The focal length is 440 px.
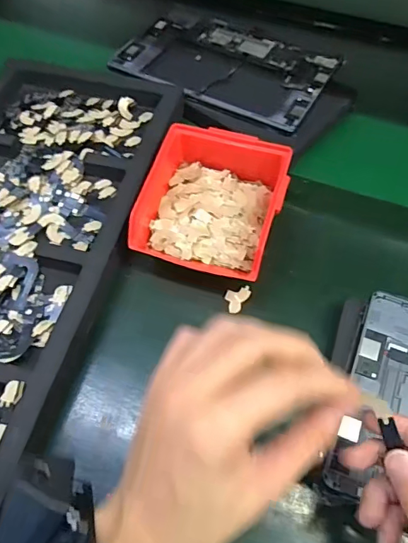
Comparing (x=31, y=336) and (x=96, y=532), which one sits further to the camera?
(x=31, y=336)

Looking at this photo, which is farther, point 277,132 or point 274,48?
point 274,48

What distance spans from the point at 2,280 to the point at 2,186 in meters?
0.118

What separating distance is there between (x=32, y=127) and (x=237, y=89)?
241mm

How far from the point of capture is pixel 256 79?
54.6cm

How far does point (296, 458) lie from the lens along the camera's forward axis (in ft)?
0.738

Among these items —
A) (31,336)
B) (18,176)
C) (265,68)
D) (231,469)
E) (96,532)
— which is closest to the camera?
(231,469)

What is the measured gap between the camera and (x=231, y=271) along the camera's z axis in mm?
406

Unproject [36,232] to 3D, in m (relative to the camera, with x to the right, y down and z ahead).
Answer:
(-0.164, -0.038, 0.436)

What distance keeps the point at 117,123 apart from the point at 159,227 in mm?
160

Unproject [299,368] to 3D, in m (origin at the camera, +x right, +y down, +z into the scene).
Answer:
(0.047, 0.047, 0.214)

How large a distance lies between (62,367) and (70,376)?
0.018m

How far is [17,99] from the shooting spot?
0.524m

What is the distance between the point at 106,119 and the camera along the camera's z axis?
1.668 ft

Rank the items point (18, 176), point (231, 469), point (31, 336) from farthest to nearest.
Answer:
point (18, 176) > point (31, 336) > point (231, 469)

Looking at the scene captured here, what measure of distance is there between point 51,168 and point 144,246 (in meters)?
0.150

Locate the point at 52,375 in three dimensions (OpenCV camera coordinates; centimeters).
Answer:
(-12.0, 8.2, 34.7)

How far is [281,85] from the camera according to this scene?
21.20 inches

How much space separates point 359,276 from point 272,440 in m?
0.298

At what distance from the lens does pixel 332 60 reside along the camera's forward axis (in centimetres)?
55.6

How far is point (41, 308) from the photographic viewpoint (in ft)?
1.311

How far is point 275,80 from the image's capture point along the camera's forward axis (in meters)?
0.544
